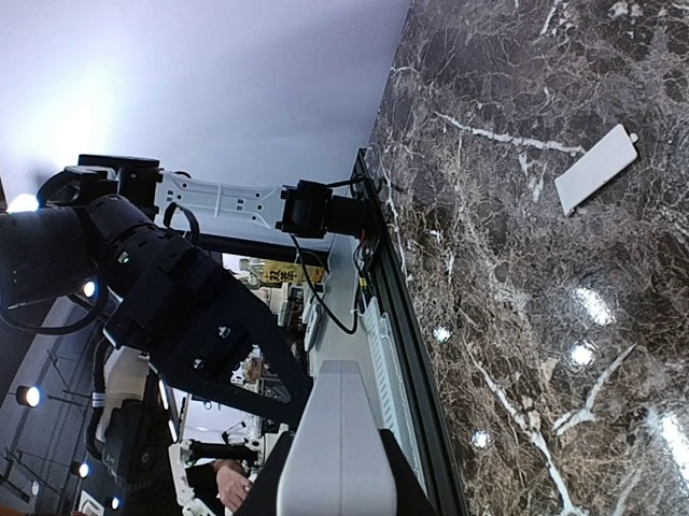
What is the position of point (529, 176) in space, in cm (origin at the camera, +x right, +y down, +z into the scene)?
(13.8, -5.8, 23.2)

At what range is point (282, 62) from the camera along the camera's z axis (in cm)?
61.9

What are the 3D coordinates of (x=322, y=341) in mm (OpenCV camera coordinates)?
(-27, 185, 813)

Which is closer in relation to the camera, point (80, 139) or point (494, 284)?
point (494, 284)

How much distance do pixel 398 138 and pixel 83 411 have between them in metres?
4.752

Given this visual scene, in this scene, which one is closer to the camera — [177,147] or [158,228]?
[158,228]

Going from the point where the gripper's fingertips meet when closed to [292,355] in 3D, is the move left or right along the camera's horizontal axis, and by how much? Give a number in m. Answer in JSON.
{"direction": "left", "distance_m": 0.020}

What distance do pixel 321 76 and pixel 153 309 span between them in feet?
1.998

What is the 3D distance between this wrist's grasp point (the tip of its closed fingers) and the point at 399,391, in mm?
311

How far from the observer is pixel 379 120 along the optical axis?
635 millimetres

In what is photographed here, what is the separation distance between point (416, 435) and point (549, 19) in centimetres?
38.8

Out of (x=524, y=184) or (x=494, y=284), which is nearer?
(x=524, y=184)

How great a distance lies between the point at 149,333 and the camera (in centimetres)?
16.2

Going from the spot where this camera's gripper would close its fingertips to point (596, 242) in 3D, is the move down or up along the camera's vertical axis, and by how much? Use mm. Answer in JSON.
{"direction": "up", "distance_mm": 61}

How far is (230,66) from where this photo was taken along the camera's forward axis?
0.614 metres

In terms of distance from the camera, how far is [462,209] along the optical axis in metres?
0.322

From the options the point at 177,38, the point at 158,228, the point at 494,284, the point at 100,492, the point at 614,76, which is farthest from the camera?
the point at 100,492

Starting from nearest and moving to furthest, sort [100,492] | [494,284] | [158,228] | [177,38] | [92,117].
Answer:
[158,228]
[494,284]
[177,38]
[92,117]
[100,492]

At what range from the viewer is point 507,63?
25.9 centimetres

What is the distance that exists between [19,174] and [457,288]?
101.7cm

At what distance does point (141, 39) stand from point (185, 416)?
11.329 feet

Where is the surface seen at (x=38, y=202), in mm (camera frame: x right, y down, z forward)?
(-239, -45, 229)

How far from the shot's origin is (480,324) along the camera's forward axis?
0.270 meters

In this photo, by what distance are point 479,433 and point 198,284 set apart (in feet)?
0.728

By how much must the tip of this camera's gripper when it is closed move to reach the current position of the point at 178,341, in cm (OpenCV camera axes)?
(-7.7, -1.1, 7.4)

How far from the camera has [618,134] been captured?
0.491ft

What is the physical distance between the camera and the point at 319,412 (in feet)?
0.315
